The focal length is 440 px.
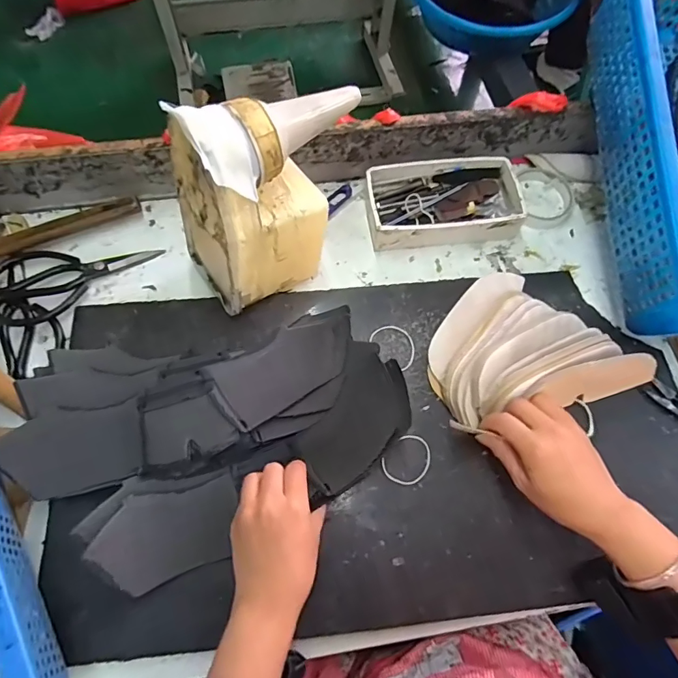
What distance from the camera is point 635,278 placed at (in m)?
0.469

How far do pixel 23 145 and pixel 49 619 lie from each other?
2.038ft

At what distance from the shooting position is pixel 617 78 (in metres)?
0.493

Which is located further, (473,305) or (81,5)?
(81,5)

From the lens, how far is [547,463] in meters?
0.368

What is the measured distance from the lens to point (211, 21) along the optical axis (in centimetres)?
163.4

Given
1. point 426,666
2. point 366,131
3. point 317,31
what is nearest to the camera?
point 426,666

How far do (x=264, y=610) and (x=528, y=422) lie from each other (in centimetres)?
26.7

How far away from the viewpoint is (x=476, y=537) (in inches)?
16.64

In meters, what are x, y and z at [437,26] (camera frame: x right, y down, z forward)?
(0.317, -1.003, 1.422)

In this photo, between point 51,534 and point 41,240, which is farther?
point 41,240

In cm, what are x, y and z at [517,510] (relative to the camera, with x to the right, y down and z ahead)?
(17.4, 16.7, 43.2)

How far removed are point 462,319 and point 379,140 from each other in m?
0.250

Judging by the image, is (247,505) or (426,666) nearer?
(247,505)

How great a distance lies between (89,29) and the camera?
1846mm

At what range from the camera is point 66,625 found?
38.8cm

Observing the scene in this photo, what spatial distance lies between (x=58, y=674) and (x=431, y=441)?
36.9cm

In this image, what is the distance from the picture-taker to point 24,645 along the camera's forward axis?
277 mm

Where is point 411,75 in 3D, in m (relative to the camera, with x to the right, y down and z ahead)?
(0.290, -1.051, 1.765)

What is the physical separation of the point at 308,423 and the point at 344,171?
350 millimetres

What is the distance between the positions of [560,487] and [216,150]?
388 mm

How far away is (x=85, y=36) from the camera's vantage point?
1.827 meters

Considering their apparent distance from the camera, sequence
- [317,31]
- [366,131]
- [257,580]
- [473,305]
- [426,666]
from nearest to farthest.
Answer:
1. [257,580]
2. [426,666]
3. [473,305]
4. [366,131]
5. [317,31]
